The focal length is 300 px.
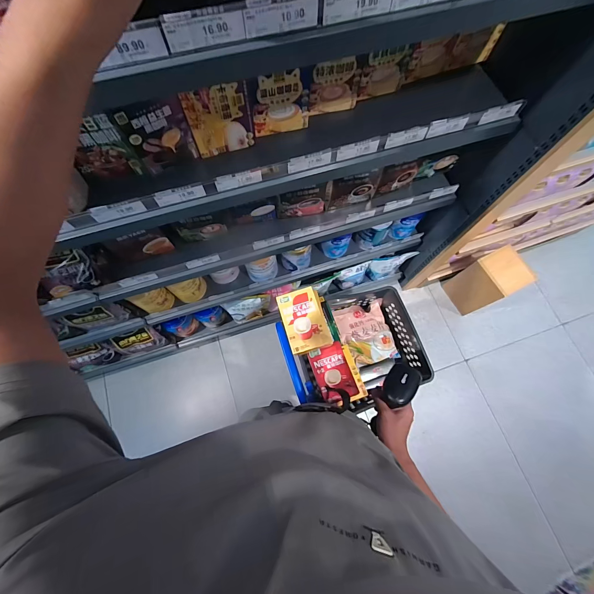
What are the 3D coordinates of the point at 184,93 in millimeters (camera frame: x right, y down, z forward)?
(-199, -362, 524)

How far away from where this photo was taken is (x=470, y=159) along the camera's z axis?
0.914 m

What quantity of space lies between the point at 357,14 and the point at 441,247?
38.51 inches

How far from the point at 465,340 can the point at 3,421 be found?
173.9 cm

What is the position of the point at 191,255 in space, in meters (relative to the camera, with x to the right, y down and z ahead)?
(-0.340, -0.135, 0.954)

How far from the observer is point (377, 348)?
1167 mm

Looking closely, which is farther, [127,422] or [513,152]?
[127,422]

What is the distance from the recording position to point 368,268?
4.557 feet

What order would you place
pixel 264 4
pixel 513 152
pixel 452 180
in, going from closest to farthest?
pixel 264 4, pixel 513 152, pixel 452 180

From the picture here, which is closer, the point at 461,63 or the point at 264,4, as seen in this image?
the point at 264,4

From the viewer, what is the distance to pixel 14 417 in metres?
0.181

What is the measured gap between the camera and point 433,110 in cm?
83.6

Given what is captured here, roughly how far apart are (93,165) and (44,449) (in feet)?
1.987

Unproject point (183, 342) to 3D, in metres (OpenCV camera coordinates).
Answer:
(-0.545, 0.218, 1.416)

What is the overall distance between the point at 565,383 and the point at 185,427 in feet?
6.315

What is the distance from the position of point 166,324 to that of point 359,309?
84.6 centimetres

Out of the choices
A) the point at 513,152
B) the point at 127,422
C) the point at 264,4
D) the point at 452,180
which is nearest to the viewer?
the point at 264,4

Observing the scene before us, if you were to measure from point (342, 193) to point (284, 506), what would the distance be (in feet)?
2.769

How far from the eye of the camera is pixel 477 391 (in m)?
1.458

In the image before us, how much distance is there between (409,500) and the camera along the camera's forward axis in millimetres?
326

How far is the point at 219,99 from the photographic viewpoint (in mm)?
557

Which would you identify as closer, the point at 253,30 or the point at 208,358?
the point at 253,30

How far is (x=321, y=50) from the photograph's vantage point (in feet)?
1.820
